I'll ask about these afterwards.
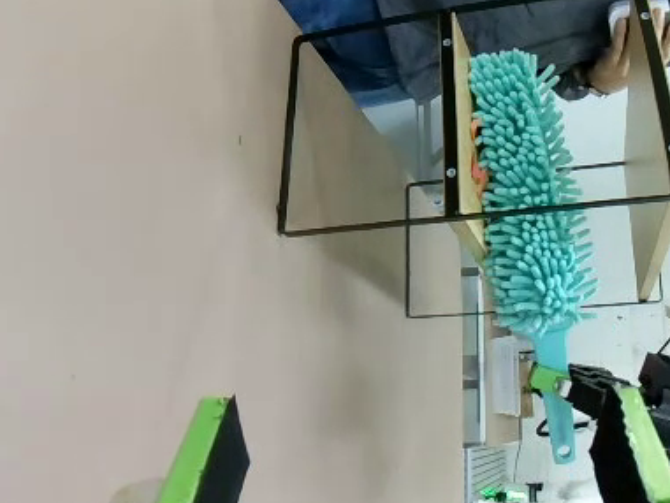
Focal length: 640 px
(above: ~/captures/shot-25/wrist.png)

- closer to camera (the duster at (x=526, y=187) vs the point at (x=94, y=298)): point at (x=94, y=298)
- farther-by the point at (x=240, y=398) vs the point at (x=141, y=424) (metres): 0.11
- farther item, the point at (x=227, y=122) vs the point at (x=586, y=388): point at (x=586, y=388)
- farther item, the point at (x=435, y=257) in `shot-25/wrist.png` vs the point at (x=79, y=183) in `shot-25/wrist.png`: point at (x=435, y=257) in `shot-25/wrist.png`
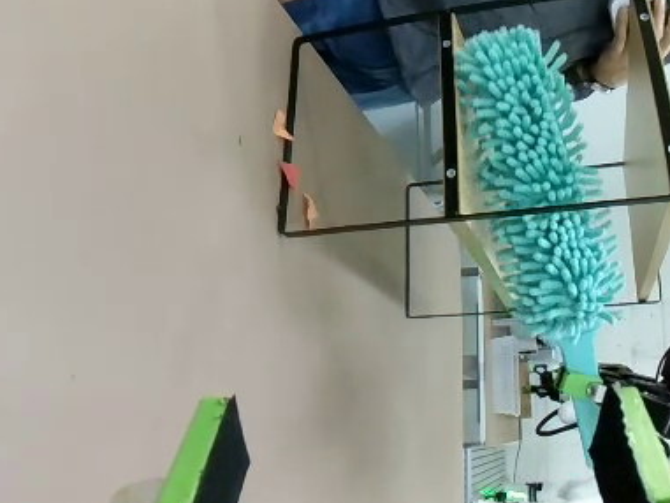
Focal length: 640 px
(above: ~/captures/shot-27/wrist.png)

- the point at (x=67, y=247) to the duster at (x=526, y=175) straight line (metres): 0.38
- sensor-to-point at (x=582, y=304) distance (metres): 0.51
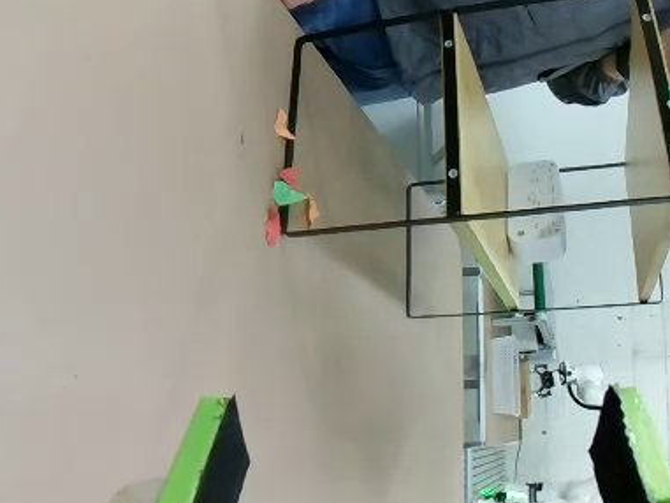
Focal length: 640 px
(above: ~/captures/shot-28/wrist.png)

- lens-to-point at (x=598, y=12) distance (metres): 0.73
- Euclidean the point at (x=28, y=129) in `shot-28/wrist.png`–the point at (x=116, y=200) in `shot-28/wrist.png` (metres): 0.08
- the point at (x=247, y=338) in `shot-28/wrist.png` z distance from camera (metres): 0.49
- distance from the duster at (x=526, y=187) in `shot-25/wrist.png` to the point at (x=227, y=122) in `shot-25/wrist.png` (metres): 0.29
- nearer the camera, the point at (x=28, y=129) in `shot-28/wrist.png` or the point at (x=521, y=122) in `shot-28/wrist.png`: point at (x=28, y=129) in `shot-28/wrist.png`
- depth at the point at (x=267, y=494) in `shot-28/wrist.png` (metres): 0.49
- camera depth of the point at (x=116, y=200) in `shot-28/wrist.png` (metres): 0.36
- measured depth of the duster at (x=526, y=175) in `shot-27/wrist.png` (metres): 0.53
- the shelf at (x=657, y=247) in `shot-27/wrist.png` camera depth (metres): 0.58
